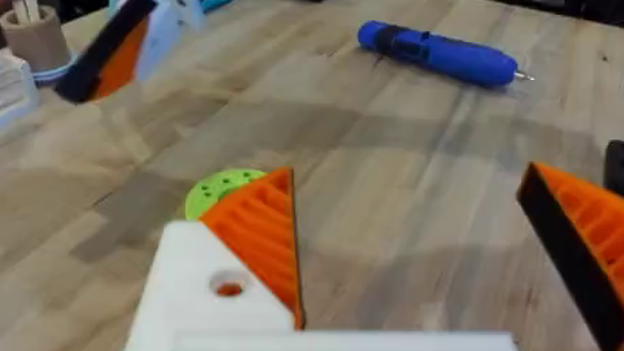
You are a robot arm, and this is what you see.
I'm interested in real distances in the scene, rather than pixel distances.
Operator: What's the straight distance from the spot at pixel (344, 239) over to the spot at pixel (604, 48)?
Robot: approx. 584 mm
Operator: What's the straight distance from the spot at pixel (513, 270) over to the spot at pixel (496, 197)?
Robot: approx. 86 mm
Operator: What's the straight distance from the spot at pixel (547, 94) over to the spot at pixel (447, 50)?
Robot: approx. 134 mm
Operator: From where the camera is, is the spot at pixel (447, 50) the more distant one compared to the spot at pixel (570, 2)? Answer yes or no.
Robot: no
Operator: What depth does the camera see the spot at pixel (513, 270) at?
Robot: approx. 387 mm
